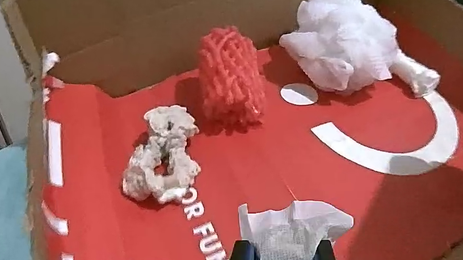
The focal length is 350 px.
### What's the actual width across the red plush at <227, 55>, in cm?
4.3 cm.

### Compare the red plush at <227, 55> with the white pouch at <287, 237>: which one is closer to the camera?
The white pouch.

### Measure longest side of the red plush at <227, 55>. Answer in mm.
76 mm.

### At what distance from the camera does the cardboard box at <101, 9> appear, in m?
0.229 m.

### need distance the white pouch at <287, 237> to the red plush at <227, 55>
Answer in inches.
6.6 in.

